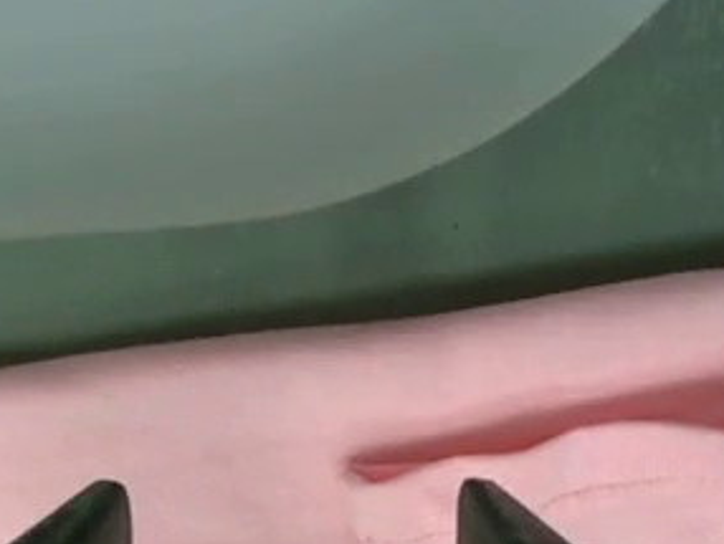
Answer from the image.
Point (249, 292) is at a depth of 18.6 cm.
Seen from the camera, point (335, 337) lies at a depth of 18.9 cm.
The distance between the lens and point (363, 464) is 20.3 cm.
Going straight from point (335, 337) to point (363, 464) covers 3.1 cm.
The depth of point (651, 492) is 20.1 cm.
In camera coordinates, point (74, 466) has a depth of 20.6 cm.
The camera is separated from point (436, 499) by 20.4 cm.
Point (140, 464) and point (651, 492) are 10.6 cm apart.
